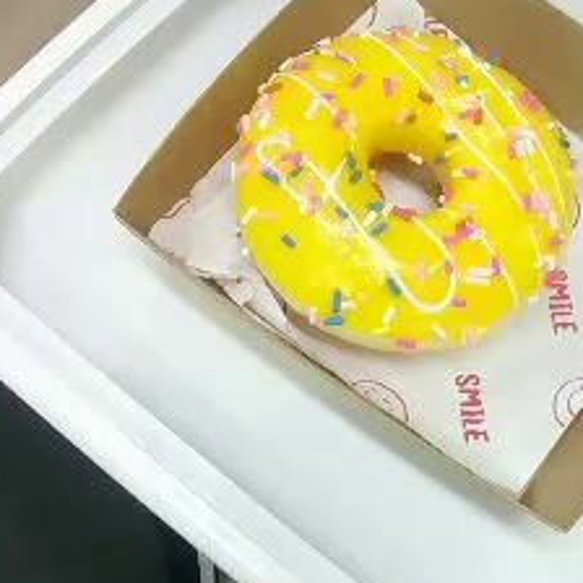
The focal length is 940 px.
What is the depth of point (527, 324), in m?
0.268
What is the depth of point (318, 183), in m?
0.228
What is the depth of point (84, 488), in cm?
24.7
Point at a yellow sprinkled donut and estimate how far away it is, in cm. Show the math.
Location: (378, 274)
Endpoints: (238, 189), (573, 189)
Size in the image = 573 − 238 = 335 px
True size ≈ 8.9 cm
Distance = focal length × true size ÷ size in the image = 940 × 8.9 ÷ 335 = 25.0 cm
